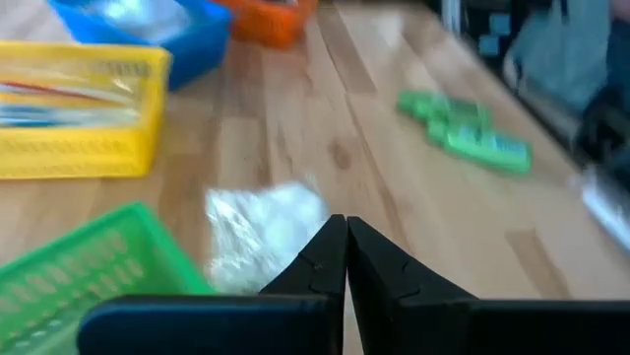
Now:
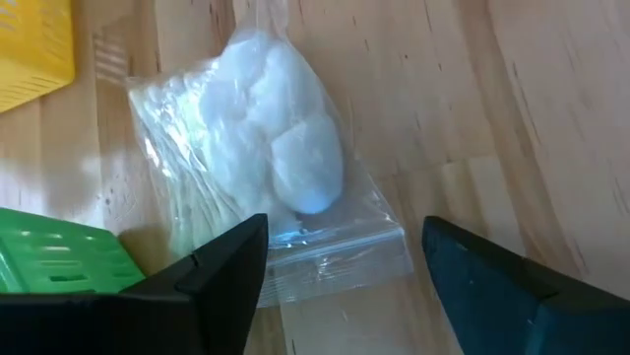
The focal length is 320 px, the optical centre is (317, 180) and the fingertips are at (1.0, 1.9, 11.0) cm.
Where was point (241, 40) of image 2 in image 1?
[291, 186]
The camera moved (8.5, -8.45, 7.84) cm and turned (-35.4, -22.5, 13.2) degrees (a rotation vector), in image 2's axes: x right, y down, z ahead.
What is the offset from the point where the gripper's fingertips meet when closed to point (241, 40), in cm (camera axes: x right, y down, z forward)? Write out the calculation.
Same point in image 1: (291, 186)
Lens distortion: small
Corrected for the turn = (291, 186) rotated by (35.4, 22.5, -13.2) degrees = (406, -55)
Parallax in x = 406 − 241 = 165 px
Pixels from centre = 406 − 317 = 89 px
Depth = (focal length × move right − pixels from centre × move ahead) ÷ parallax = (320 × 8.5 − 89 × 7.84) ÷ 165 = (2720 − 697.76) ÷ 165 = 2022.24 ÷ 165 = 12.3 cm
Right of the camera = (x − centre x) × depth ÷ focal length = (241 − 317) × 12.3 ÷ 320 = -2.9 cm
Down from the camera = (y − centre y) × depth ÷ focal length = (40 − 180) × 12.3 ÷ 320 = -5.4 cm
Offset = (right, down, depth) − fingertips = (-2.9, -5.4, 12.3) − (1.0, 1.9, 11.0) = (-3.9, -7.3, 1.3) cm
If I closed now, would that point be between the fingertips? no
